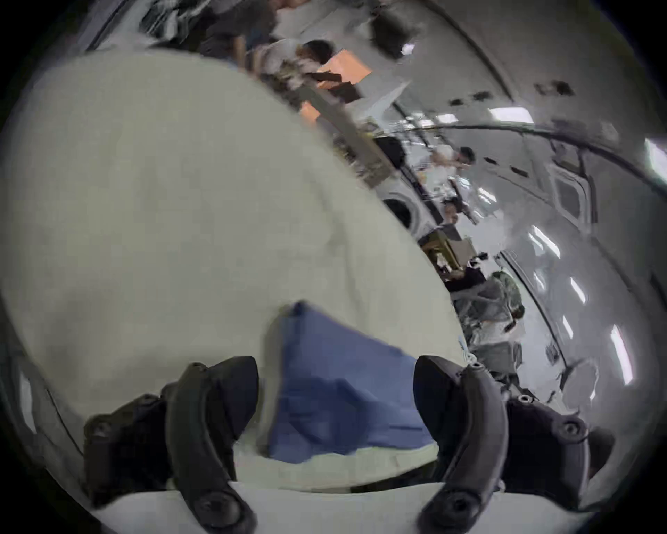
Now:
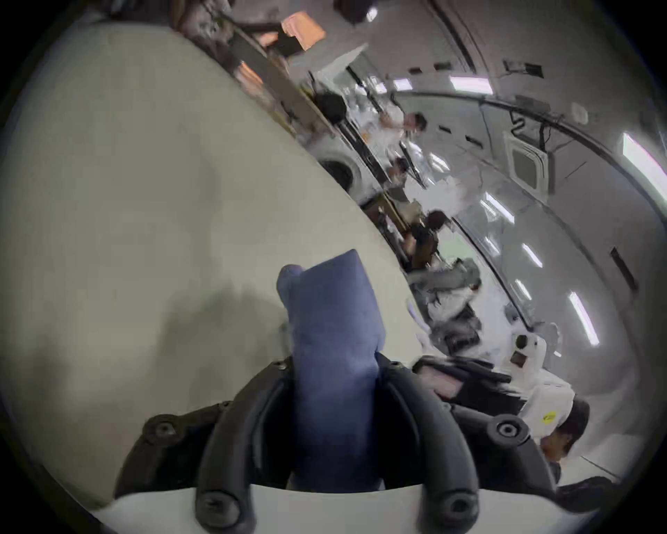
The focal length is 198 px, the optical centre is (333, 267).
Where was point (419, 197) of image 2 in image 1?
[470, 233]
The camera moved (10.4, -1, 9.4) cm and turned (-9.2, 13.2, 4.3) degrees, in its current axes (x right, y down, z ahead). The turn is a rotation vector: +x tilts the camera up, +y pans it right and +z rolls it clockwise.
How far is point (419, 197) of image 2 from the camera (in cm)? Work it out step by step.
In image 1: (470, 233)
Lens distortion: too large to triangulate
Depth ~ 666.3 cm
